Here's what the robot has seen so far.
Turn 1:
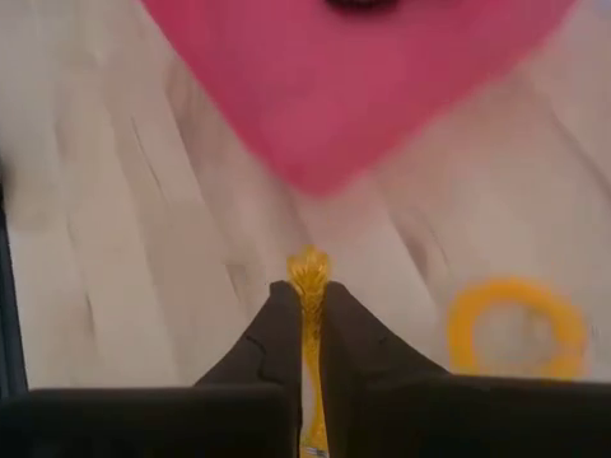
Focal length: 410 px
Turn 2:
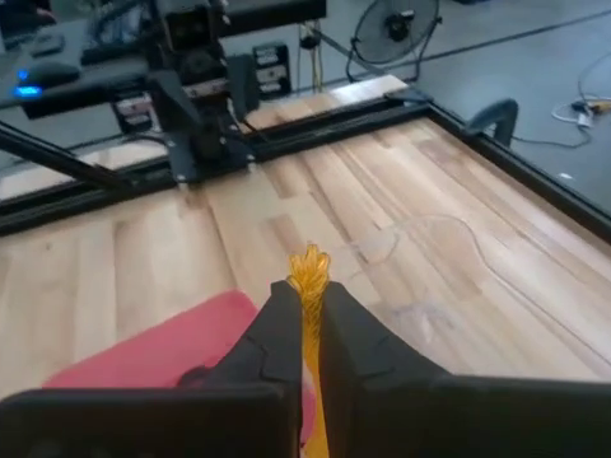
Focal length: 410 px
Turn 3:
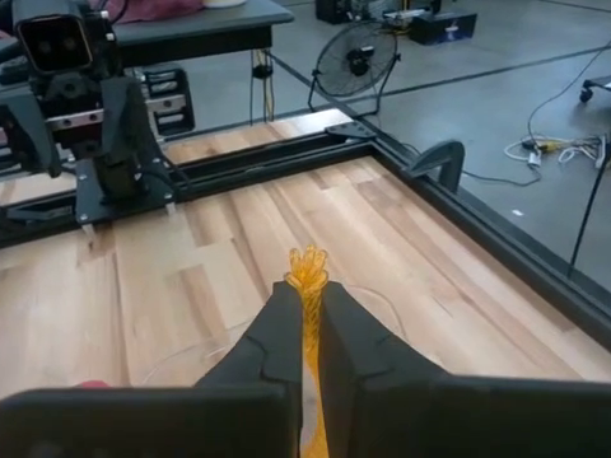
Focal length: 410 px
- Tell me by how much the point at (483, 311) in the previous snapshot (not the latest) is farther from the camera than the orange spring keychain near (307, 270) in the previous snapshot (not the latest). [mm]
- about 314mm
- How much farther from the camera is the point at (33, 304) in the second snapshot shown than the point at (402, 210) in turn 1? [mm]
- 231mm
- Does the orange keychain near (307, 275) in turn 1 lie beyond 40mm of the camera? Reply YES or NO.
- YES
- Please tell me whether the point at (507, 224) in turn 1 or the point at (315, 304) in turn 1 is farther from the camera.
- the point at (507, 224) in turn 1
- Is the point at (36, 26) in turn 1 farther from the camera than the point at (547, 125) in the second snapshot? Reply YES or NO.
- NO
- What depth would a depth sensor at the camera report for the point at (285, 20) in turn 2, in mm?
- about 873mm
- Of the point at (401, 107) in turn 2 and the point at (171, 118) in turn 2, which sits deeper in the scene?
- the point at (401, 107) in turn 2
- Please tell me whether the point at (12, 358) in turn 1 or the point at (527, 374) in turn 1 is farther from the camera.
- the point at (12, 358) in turn 1
